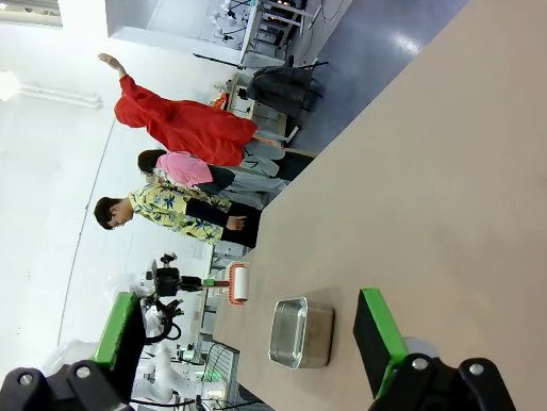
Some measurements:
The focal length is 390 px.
[request] So is the spot at pixel column 48, row 43 further from the camera than 9 ft, would you say? Return a boolean.
[reply] True
[request] Range to the spot at pixel column 127, row 1 in feet?
[reply] 11.4 ft
[request] Which of the spot at pixel column 491, row 328 and the spot at pixel column 213, row 91 is at the greater distance from the camera?
[reply] The spot at pixel column 213, row 91
[request] So how far is the spot at pixel column 164, row 136 from the spot at pixel column 89, row 71 in feet?
[reply] 7.9 ft
[request] Not the pixel distance, the real one: how far is the spot at pixel column 127, row 1 from the spot at pixel column 48, row 43 in feet?
[reply] 3.4 ft
